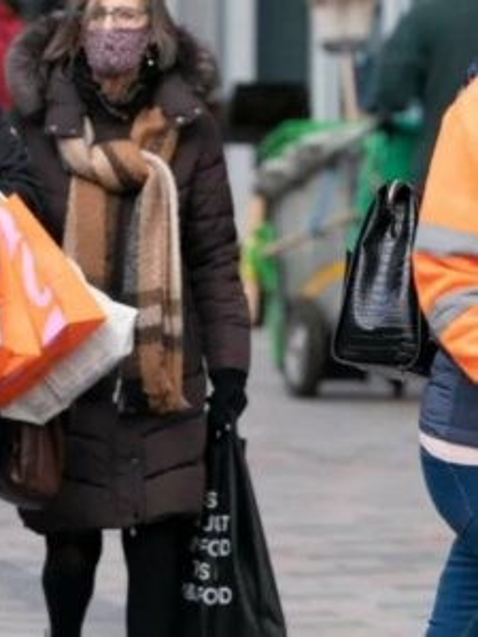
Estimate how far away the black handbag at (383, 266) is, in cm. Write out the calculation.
Edges: (405, 181), (379, 369)
Real size ≈ 34.6 cm
Size in the image = √((405 - 379)² + (369 - 181)²) = 190 px
Focal length ≈ 6860 px
Distance from the camera = focal length × real size / size in the image = 6860 × 34.6 / 190 = 1249.2 cm
